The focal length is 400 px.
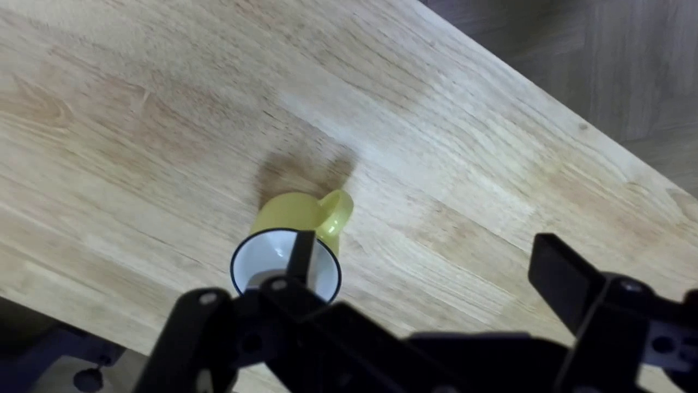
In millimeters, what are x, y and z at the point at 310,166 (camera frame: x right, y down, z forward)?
(-40, -32, 397)

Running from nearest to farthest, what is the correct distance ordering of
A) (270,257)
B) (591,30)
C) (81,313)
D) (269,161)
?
1. (270,257)
2. (269,161)
3. (81,313)
4. (591,30)

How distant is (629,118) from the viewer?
42.54 inches

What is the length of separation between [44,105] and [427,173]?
0.370 meters

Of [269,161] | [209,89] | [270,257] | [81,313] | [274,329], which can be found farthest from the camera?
[81,313]

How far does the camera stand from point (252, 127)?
15.00 inches

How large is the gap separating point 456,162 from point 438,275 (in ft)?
0.445

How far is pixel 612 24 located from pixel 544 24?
0.163 m

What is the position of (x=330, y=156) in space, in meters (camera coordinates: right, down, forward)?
(-0.020, -0.041, 0.392)

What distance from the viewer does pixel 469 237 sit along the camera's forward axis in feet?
1.407

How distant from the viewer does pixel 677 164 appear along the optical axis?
113.9 centimetres

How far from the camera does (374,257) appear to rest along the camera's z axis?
44.3 cm

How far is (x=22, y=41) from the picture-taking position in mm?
351

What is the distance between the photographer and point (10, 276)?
465 millimetres

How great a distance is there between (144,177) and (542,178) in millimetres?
401

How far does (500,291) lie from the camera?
1.510ft

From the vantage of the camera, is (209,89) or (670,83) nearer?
(209,89)

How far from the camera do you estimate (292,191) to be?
409 millimetres

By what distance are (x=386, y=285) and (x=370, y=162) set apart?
5.97 inches

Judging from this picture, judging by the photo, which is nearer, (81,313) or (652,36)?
(81,313)

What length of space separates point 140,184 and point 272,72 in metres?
0.182

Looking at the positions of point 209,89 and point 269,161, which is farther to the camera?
point 269,161

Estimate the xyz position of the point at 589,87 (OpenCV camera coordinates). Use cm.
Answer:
(62.3, -29.0, 104.8)
